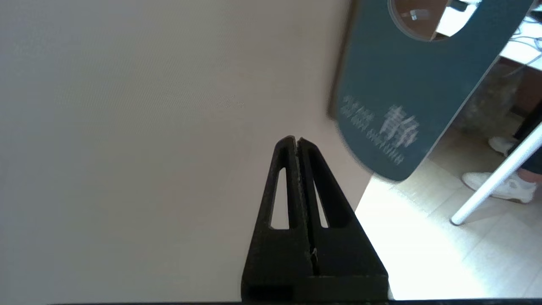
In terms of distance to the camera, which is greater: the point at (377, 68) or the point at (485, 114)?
the point at (485, 114)
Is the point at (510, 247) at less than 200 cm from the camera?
yep
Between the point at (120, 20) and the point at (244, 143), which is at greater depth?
the point at (244, 143)
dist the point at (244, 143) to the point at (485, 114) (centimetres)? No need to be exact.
177 cm
